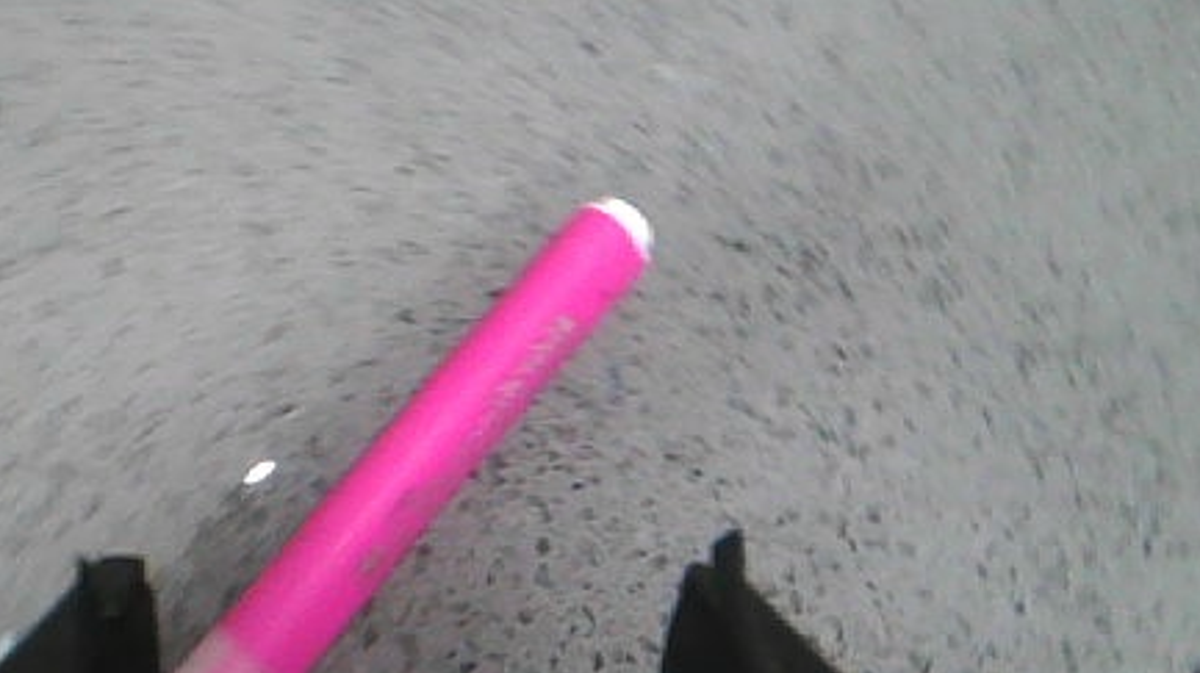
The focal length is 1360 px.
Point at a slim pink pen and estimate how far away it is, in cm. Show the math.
Position in the image: (245, 668)
Opposite edges: (323, 503), (395, 563)
Apparent span = sqrt((395 - 323)^2 + (563 - 503)^2) = 94 px
True span: about 1.5 cm
Depth = focal length * true span / apparent span = 1360 * 1.5 / 94 = 21.7 cm
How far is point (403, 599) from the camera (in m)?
0.22
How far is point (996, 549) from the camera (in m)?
0.22
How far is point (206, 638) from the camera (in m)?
0.21
